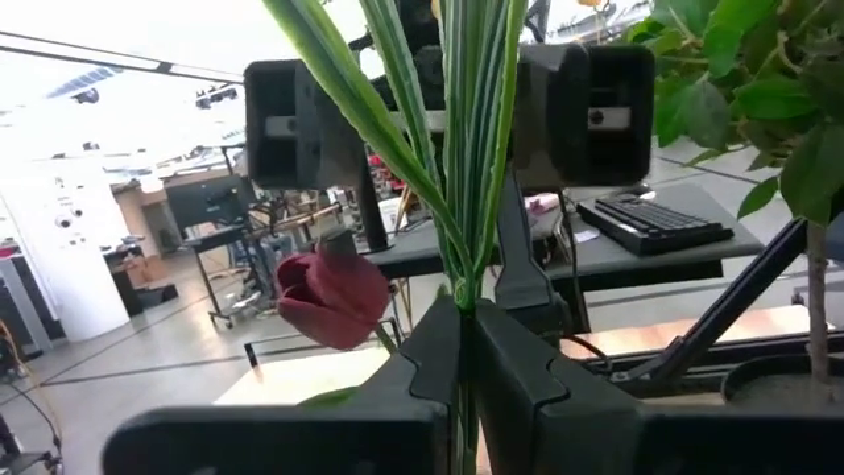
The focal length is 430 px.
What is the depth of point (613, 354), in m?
0.592
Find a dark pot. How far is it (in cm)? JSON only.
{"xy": [769, 381], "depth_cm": 35.4}
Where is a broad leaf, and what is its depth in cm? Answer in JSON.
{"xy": [772, 98], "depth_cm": 23.8}
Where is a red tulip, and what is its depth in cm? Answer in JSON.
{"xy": [335, 285], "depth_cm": 16.1}
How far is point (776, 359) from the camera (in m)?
0.367
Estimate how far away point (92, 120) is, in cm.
441.5
